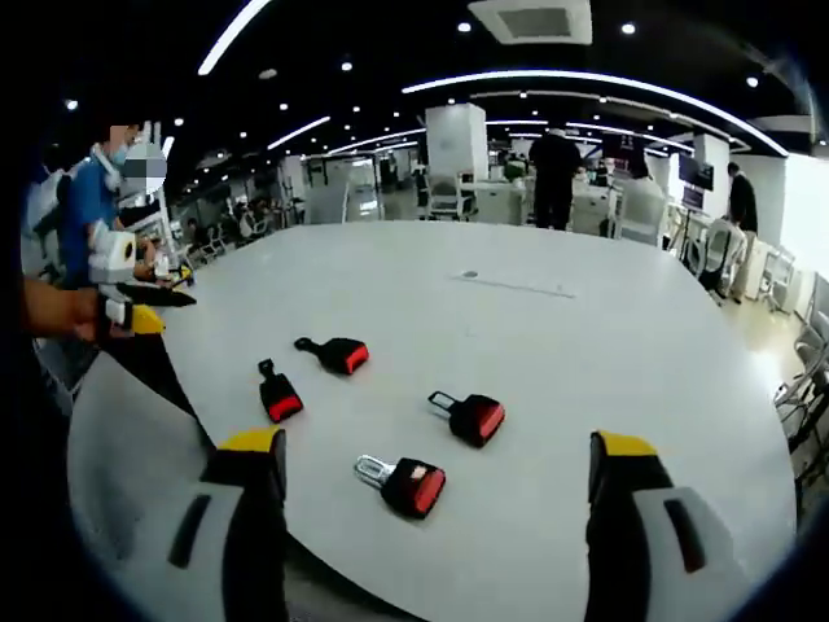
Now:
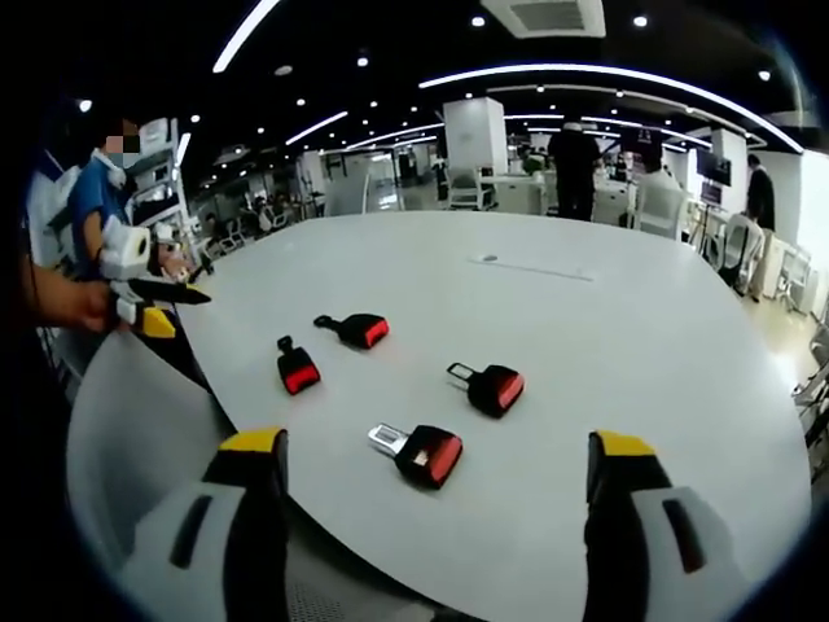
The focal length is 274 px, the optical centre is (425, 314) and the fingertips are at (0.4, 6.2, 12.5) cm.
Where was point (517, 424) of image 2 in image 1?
[499, 453]
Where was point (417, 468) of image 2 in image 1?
[402, 499]
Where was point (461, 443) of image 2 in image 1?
[444, 475]
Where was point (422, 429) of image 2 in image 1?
[406, 462]
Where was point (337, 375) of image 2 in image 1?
[319, 403]
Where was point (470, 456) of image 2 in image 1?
[454, 487]
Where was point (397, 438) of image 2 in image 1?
[382, 470]
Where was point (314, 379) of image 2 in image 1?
[296, 407]
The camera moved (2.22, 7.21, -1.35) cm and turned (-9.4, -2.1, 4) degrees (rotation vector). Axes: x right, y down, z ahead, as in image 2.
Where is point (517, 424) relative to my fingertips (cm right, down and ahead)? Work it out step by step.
In image 1: (499, 453)
Lens distortion: too large to triangulate
Depth ≈ 25.3 cm
Right of the camera ≈ 9.4 cm
Down from the camera ≈ 11.2 cm
Offset = (right, down, depth) - fingertips = (9.4, 11.2, 25.3) - (0.4, 6.2, 12.5) = (9.0, 5.0, 12.8) cm
Between the fingers? no
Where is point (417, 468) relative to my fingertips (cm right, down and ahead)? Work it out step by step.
In image 1: (402, 499)
Lens distortion: too large to triangulate
Depth ≈ 20.4 cm
Right of the camera ≈ -0.7 cm
Down from the camera ≈ 12.9 cm
Offset = (right, down, depth) - fingertips = (-0.7, 12.9, 20.4) - (0.4, 6.2, 12.5) = (-1.1, 6.7, 7.9) cm
Between the fingers? no
